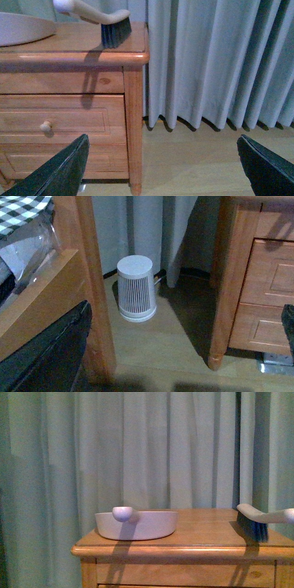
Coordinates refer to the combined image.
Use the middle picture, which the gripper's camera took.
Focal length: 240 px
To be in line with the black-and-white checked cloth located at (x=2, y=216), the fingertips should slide 19.5 centimetres left.
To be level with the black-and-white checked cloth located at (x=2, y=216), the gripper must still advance 18.5 centimetres.
